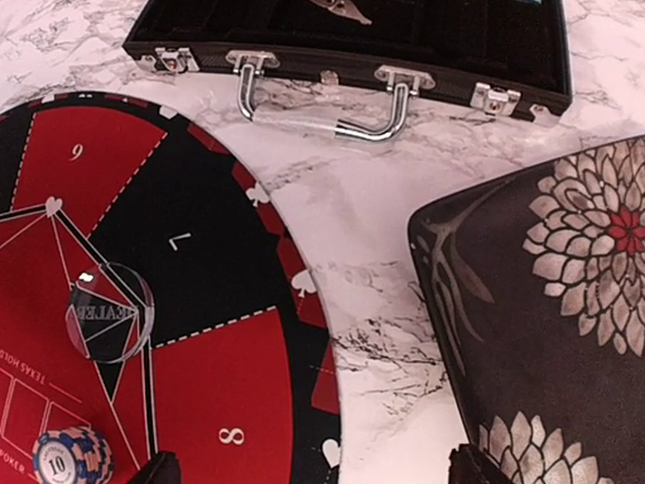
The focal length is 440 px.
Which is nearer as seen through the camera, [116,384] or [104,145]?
[116,384]

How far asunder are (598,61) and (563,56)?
0.225 ft

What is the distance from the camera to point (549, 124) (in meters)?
0.246

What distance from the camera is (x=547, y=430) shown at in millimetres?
190

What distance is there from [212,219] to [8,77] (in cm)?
28.9

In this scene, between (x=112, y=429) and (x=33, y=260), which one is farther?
(x=33, y=260)

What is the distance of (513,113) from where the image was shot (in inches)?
9.59

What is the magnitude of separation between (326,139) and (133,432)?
20.9 centimetres

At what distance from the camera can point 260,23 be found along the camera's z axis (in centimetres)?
26.7

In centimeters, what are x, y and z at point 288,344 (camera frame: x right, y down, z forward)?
(-1.8, 5.4, 22.5)

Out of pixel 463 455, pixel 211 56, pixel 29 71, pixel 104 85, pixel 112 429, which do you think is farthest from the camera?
pixel 29 71

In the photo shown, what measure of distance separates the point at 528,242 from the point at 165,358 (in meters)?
0.211

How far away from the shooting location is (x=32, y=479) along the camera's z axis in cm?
21.3

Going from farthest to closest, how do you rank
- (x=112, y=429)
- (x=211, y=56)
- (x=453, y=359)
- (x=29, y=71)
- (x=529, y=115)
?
(x=29, y=71), (x=211, y=56), (x=529, y=115), (x=112, y=429), (x=453, y=359)

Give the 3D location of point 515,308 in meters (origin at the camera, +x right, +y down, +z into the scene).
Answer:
(0.101, 0.034, 0.211)

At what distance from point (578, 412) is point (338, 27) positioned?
0.930 feet

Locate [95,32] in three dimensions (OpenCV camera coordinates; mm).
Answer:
(-201, -188, 321)

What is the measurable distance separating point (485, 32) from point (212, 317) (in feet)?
0.798

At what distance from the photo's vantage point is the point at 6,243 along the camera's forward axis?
0.871ft

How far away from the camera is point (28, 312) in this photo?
0.811ft

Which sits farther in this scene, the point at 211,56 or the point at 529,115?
the point at 211,56

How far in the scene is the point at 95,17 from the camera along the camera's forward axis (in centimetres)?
32.8

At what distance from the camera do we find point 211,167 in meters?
0.261
